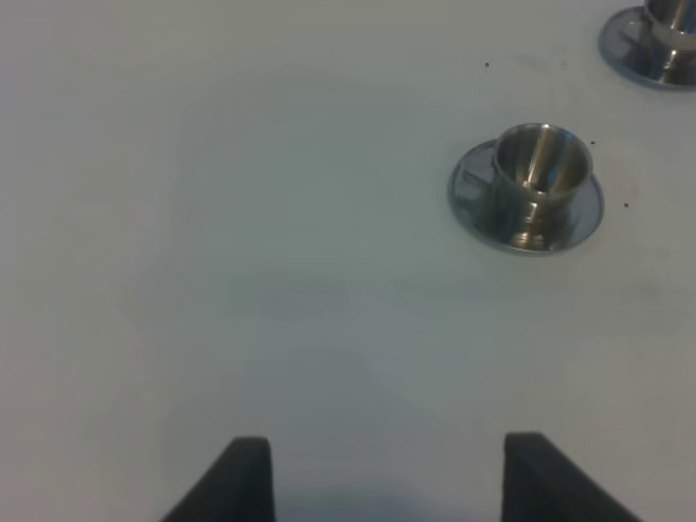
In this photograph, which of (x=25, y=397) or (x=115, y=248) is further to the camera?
(x=115, y=248)

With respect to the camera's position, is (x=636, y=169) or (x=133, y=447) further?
(x=636, y=169)

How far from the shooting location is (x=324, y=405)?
328 mm

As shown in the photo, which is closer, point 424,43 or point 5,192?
point 5,192

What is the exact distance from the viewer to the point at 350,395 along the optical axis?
1.088ft

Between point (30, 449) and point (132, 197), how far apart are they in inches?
5.63

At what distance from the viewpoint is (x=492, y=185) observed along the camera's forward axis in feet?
1.26

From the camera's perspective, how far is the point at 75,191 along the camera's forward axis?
1.309 ft

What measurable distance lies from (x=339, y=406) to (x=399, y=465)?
0.04 m

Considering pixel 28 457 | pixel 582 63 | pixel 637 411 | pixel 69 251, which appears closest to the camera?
pixel 28 457

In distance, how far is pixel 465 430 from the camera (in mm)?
324

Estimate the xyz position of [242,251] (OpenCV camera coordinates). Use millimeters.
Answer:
(-54, -5, 380)

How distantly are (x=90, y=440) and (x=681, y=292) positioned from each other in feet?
0.95

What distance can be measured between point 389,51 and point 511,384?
0.25m

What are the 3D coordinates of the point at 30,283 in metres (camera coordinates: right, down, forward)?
(-0.149, 0.011, 0.360)

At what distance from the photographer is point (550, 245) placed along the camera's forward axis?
0.39 m

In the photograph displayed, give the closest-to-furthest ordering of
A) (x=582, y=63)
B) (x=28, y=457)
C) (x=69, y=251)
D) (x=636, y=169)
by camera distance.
(x=28, y=457)
(x=69, y=251)
(x=636, y=169)
(x=582, y=63)

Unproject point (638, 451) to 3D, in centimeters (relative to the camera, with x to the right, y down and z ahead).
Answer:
(12.7, 8.3, 32.3)

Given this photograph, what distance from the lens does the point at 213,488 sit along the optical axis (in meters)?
0.10

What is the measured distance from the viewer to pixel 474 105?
46.6cm

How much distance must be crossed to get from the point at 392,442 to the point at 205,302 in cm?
11.2

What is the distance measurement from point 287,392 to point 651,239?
216 mm

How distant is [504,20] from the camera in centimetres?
52.6
